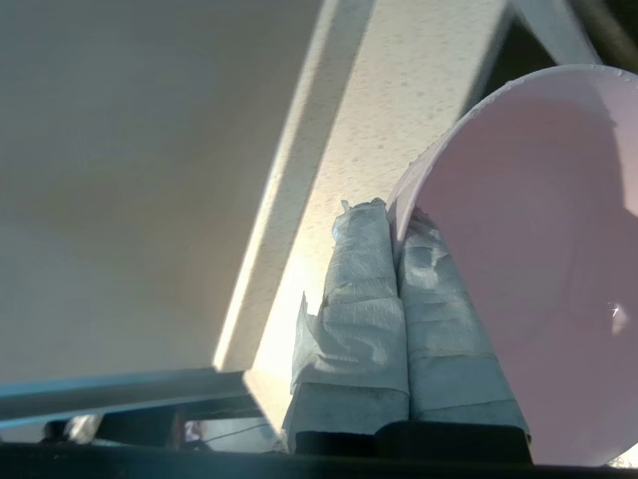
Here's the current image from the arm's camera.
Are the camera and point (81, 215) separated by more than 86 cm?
no

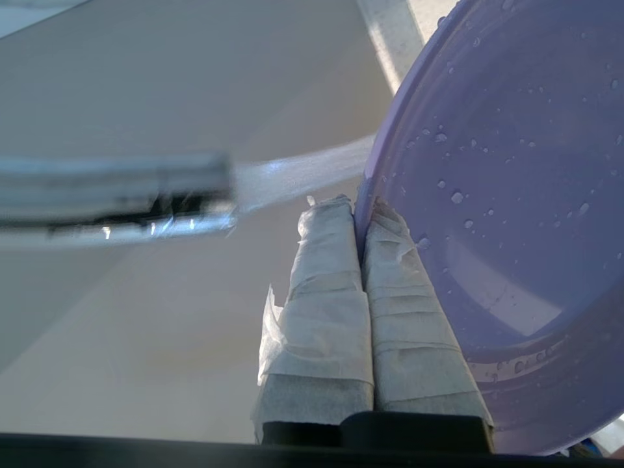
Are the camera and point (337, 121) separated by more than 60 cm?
no

